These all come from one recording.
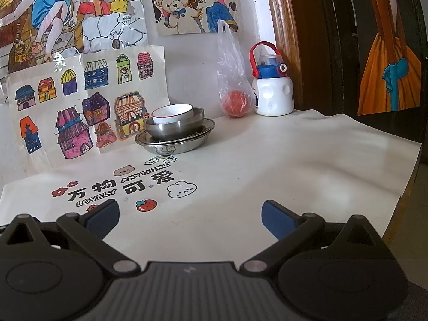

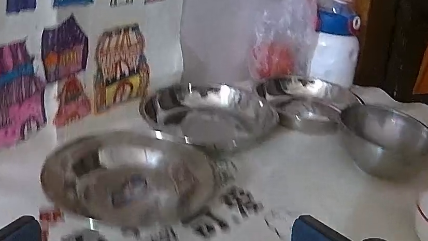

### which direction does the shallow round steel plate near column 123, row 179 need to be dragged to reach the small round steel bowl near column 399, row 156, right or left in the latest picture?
right

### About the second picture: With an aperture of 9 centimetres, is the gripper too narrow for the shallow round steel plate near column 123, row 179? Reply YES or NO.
YES

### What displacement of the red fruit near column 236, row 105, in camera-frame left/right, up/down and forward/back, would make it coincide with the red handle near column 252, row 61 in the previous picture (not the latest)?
right: 4.2 centimetres / up: 11.5 centimetres / back: 2.3 centimetres

